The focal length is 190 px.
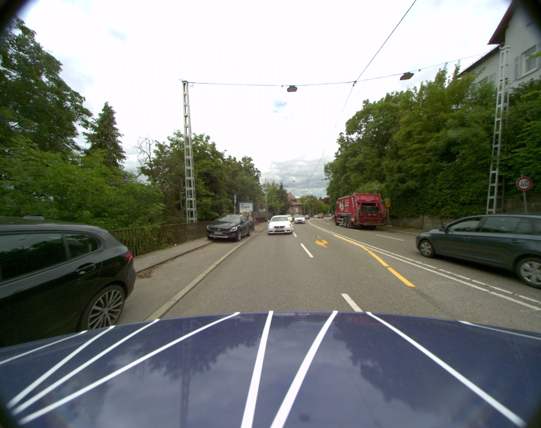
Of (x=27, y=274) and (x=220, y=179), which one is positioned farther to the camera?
(x=220, y=179)

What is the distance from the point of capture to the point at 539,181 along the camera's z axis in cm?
796

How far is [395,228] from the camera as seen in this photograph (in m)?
18.5

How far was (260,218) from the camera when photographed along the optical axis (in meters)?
33.0

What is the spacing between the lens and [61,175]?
7523 mm

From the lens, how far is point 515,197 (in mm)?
9114

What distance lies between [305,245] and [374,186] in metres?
17.0

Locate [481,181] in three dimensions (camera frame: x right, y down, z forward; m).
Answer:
(11.31, -1.87, 10.24)

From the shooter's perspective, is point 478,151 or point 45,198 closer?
point 45,198

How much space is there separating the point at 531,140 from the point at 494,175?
5.95 ft

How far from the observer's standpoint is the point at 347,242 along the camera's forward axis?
1044cm

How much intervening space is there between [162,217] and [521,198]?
1884cm

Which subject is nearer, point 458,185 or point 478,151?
point 478,151

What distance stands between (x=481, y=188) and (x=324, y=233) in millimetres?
8866

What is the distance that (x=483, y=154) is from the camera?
10.00m

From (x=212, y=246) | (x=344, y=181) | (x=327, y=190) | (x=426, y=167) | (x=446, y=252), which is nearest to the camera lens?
(x=446, y=252)

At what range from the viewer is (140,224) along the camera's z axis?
946 centimetres

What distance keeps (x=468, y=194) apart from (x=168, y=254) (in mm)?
15947

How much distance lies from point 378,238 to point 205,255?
10551mm

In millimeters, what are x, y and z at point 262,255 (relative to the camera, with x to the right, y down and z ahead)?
(-358, 1586, 7633)

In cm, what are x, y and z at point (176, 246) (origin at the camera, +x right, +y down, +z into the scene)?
(-439, 141, 878)

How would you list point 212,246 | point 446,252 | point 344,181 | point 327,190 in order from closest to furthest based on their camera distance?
point 446,252
point 212,246
point 344,181
point 327,190

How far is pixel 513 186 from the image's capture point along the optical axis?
28.7 ft
